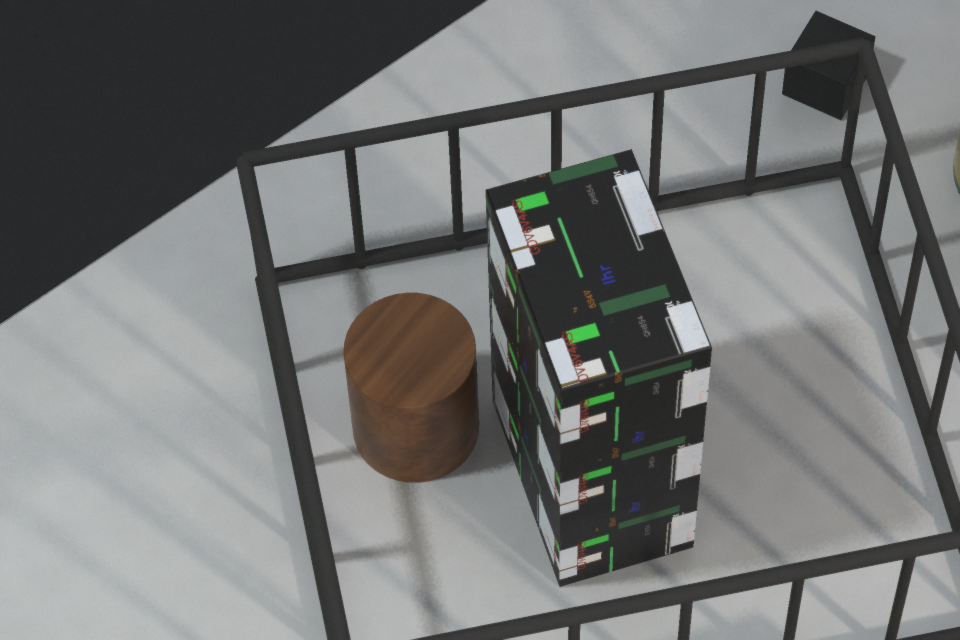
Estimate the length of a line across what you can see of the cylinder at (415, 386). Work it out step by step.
True size ≈ 5.7 cm
Opposite edges: (348, 395), (477, 379)
Apparent size = √((477 − 348)² + (395 − 379)²) = 130 px
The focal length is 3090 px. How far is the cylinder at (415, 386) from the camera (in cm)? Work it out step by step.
Depth = focal length × true size ÷ apparent size = 3090 × 5.7 ÷ 130 = 135.5 cm
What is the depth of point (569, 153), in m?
1.48
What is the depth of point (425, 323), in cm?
135.0
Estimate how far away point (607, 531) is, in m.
1.33
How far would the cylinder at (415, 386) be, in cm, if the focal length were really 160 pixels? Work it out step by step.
Depth = focal length × true size ÷ apparent size = 160 × 5.7 ÷ 130 = 7.0 cm
